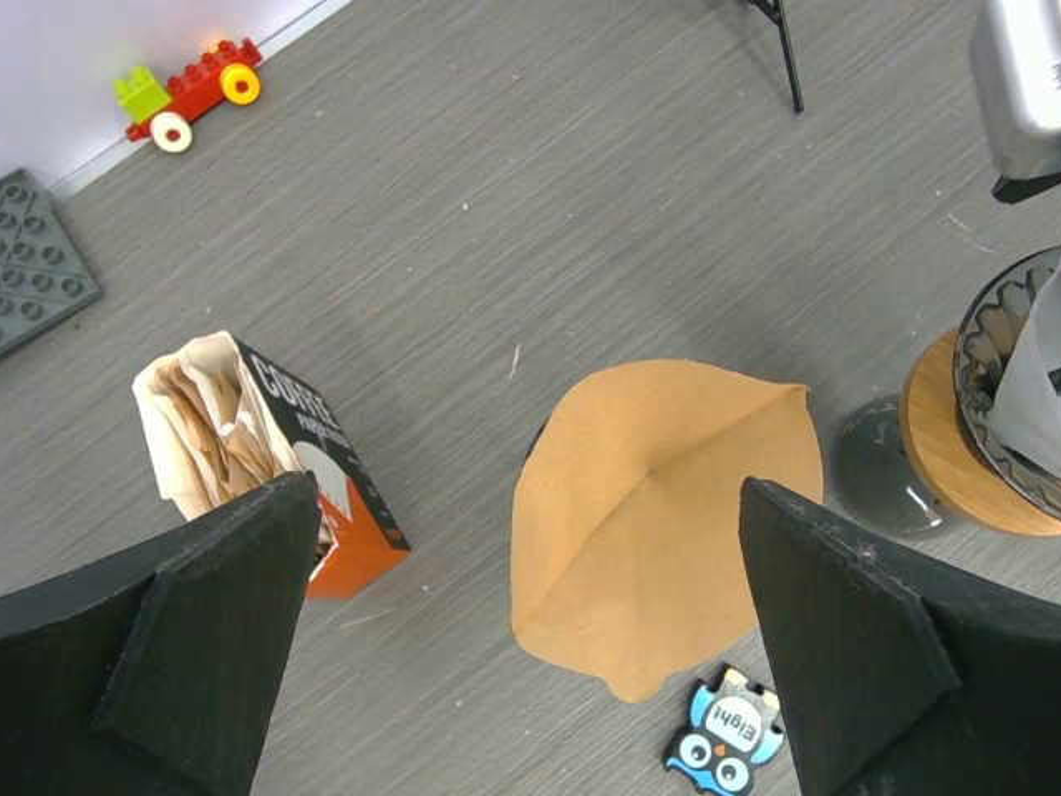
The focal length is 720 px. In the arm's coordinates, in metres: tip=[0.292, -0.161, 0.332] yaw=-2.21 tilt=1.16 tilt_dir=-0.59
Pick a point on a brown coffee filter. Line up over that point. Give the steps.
Brown coffee filter: at (668, 427)
Where the gripper would land: (564, 535)
Offset right in the picture ≈ 0.038 m
Offset up in the picture ≈ 0.042 m
Picture right, in the arm's axes = (cos(yaw), sin(yaw)) = (cos(-2.21), sin(-2.21)) = (-0.597, -0.803)
Picture up, in the arm's axes = (-sin(yaw), cos(yaw)) = (0.803, -0.597)
Move = offset right · picture right + offset up · picture up = 0.038 · (-0.597, -0.803) + 0.042 · (0.803, -0.597) = (0.011, -0.056) m
Goal = tip + move = (0.292, -0.161) + (0.011, -0.056) = (0.303, -0.217) m
Distance to move = √(0.011² + (-0.056)²) = 0.057 m
Lined up before the move (within 0.02 m)? 0.057 ≥ 0.02, so no
